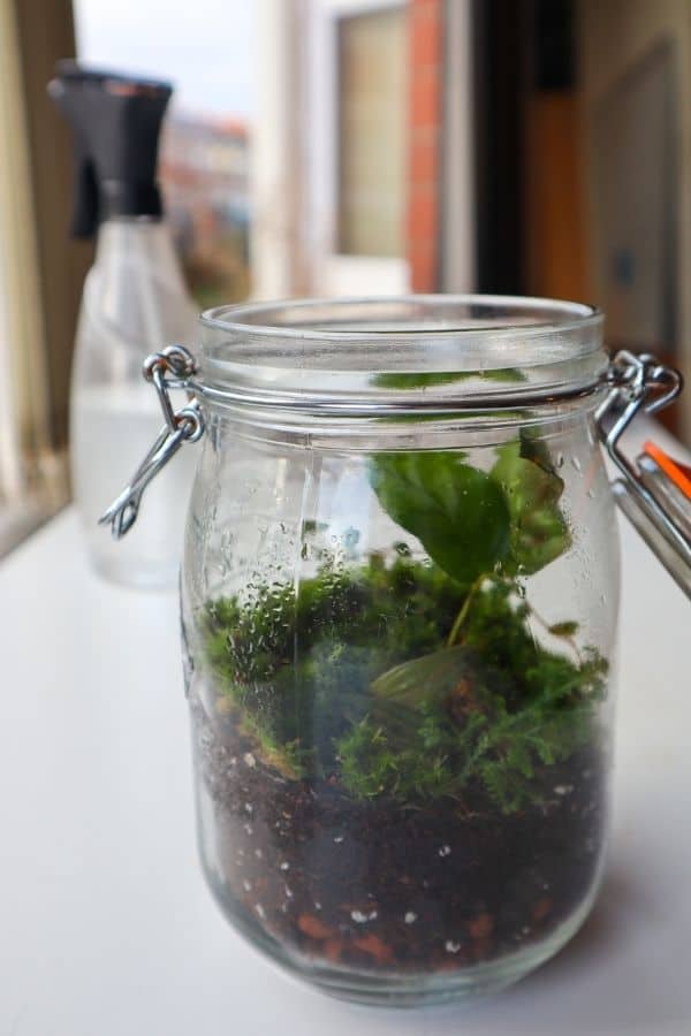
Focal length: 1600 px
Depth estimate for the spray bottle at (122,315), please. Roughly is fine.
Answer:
731mm, roughly.
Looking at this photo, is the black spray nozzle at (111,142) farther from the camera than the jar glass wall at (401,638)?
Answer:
Yes
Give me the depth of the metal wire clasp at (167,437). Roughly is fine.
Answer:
442mm.
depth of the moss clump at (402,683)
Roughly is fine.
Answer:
Its depth is about 390mm.
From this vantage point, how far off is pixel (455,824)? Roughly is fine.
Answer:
I'd estimate 397mm.
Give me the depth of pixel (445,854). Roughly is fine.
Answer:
That's 398mm.
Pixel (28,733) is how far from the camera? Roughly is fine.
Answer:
It's 566mm away.
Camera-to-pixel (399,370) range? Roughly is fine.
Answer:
Depth: 391mm.
